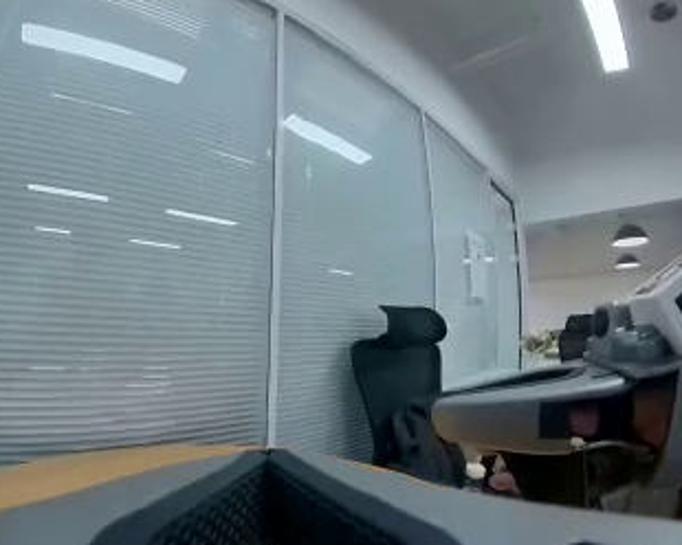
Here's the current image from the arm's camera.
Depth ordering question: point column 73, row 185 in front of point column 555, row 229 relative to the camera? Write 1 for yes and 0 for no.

1

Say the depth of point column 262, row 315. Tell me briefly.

It's roughly 40.2 in from the lens.

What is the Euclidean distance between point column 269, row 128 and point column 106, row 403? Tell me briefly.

I'd say 40.4 in.

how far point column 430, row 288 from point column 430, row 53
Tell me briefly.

Around 74.3 in.

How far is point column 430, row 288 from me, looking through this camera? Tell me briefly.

Maybe 72.4 in.

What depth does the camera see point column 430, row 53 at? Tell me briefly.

Close to 94.4 in.

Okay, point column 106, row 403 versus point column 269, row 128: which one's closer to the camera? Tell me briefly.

Closer: point column 106, row 403

